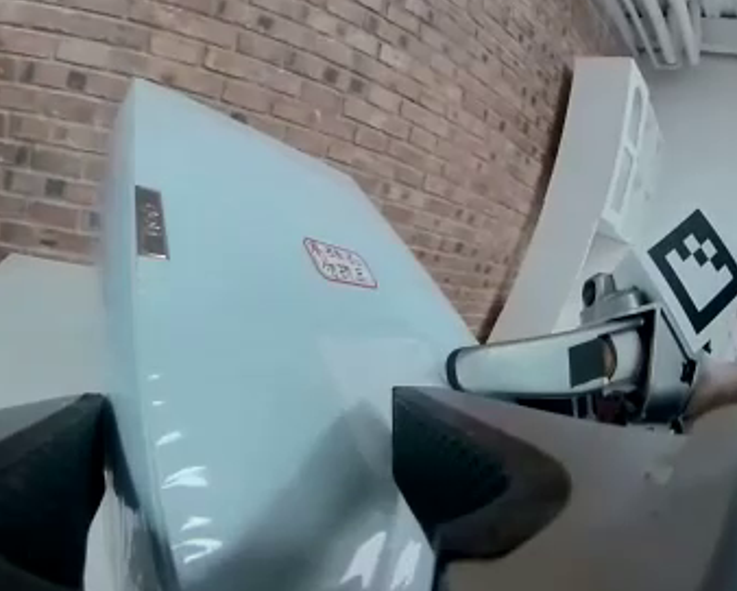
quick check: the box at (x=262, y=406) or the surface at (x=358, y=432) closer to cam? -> The box at (x=262, y=406).
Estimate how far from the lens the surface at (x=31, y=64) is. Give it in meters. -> 0.297 meters.
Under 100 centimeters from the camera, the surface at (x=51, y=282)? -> Yes.
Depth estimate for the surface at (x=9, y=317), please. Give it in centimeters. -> 30.9 centimeters.
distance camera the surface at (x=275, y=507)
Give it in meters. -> 0.072 meters.
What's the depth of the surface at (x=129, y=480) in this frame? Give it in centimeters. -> 5.7 centimeters.
